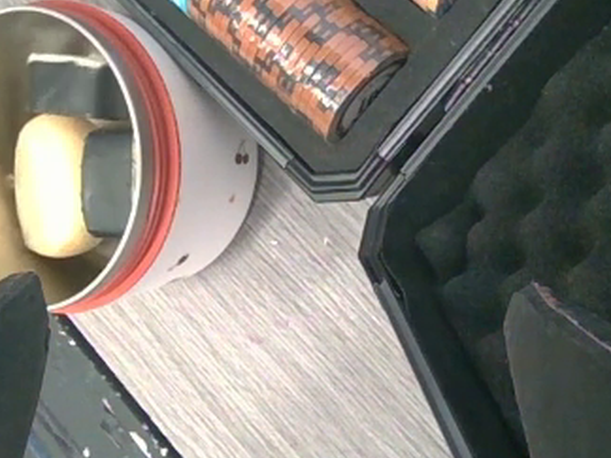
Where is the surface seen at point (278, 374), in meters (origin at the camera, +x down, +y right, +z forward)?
(0.061, -0.012, 0.344)

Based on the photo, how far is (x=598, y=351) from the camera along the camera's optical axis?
4.21 inches

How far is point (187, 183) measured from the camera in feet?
0.931

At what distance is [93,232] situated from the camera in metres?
0.307

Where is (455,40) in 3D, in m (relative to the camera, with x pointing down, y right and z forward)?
(-0.056, 0.045, 0.243)

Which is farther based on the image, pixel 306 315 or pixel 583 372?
pixel 306 315

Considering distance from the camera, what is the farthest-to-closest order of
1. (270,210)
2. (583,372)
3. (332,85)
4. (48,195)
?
(270,210), (48,195), (332,85), (583,372)

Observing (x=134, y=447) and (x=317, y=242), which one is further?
(x=134, y=447)

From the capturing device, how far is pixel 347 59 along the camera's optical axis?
24.7cm

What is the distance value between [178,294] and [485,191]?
0.166 meters

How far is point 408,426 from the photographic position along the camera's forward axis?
321 mm

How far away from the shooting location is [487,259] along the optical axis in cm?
23.7

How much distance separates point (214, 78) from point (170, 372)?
14.9 cm

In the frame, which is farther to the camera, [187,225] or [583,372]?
[187,225]

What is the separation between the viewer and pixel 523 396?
0.140 metres

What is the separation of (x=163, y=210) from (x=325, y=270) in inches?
3.07

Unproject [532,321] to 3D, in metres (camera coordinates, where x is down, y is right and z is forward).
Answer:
(0.015, 0.037, 0.134)

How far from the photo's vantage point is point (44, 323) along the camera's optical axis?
150mm

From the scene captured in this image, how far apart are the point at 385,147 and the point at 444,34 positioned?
39mm

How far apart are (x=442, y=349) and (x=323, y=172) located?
0.076 meters

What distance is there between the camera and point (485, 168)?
0.248 metres

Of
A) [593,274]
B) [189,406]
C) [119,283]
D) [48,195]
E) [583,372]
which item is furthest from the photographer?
[189,406]

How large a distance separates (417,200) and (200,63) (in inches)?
3.58
